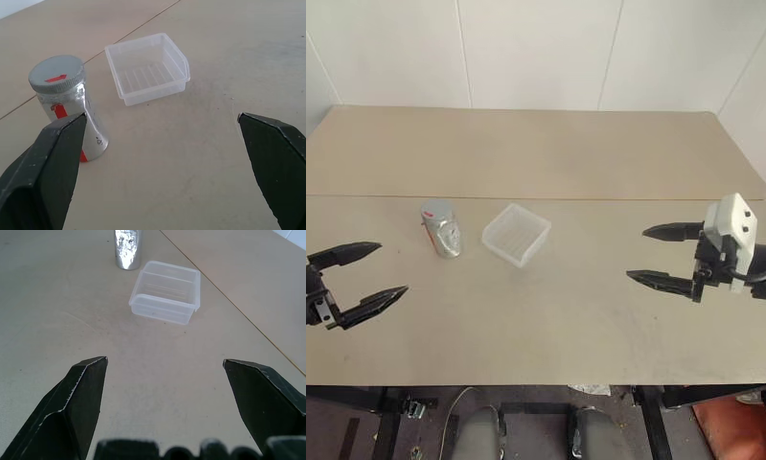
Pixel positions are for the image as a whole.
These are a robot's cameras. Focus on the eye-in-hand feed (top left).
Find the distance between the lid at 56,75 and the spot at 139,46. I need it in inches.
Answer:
7.9 inches
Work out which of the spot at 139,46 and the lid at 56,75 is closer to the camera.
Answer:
the lid at 56,75
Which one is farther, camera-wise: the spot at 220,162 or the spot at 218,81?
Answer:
the spot at 218,81
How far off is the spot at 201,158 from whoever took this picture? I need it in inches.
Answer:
9.8 inches
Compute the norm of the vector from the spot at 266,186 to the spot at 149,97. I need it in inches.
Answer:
9.5 inches
